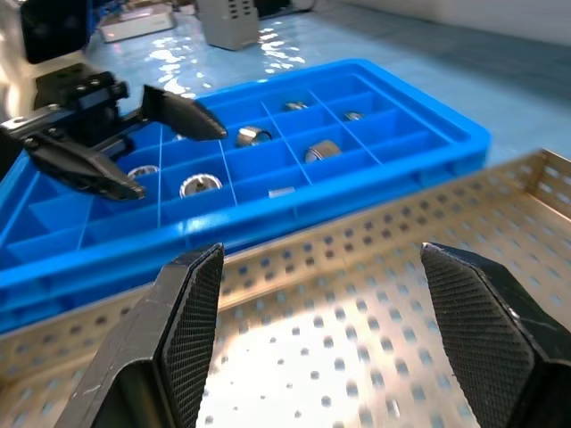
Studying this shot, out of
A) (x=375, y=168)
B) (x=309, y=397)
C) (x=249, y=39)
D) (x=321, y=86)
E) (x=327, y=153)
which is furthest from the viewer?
(x=249, y=39)

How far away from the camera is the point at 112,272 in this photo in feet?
0.663

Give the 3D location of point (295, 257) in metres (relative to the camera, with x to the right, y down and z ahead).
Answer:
(0.009, 0.025, 0.226)

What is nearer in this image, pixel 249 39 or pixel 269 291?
pixel 269 291

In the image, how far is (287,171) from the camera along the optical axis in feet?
0.880

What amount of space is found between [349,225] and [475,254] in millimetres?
139

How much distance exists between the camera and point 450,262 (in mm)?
87

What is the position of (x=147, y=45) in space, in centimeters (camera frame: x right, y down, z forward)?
(-34.4, -45.1, 88.8)

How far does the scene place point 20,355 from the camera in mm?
193

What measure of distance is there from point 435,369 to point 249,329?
4.14 inches

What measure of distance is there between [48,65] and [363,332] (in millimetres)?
248

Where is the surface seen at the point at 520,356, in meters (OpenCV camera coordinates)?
(0.042, 0.024, 0.061)

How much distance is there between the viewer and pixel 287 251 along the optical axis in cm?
22.0

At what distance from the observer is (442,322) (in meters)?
0.092

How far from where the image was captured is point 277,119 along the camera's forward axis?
1.135ft

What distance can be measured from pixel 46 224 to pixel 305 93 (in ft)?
0.938

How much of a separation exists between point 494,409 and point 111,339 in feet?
0.243

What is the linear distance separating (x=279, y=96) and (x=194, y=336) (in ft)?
1.157

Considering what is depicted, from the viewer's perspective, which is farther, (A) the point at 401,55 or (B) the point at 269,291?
(A) the point at 401,55

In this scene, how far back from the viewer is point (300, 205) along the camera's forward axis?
0.713 ft

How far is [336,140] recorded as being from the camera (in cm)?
31.6

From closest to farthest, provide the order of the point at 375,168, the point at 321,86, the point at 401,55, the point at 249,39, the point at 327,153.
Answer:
1. the point at 375,168
2. the point at 327,153
3. the point at 321,86
4. the point at 401,55
5. the point at 249,39

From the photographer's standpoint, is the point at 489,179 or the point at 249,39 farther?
the point at 249,39
